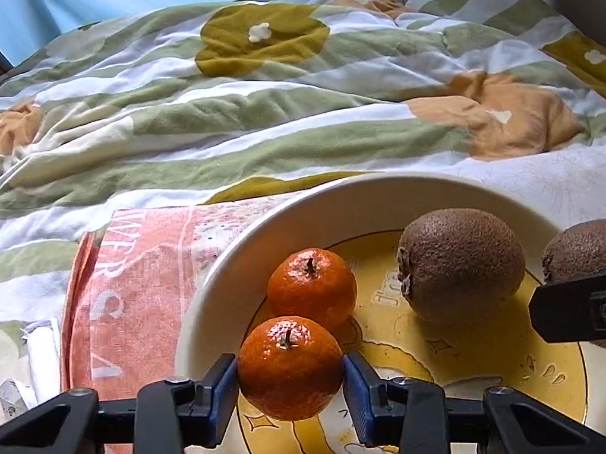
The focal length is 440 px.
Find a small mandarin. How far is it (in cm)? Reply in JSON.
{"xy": [312, 288], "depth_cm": 18.5}
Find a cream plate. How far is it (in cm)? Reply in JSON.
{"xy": [418, 196], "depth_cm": 22.5}
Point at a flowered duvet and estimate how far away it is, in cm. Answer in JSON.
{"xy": [240, 101], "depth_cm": 66.5}
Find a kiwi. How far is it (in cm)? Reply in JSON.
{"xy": [463, 266], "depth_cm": 17.2}
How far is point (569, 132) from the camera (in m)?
0.57
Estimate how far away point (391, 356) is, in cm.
19.1
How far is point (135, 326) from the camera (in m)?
0.22
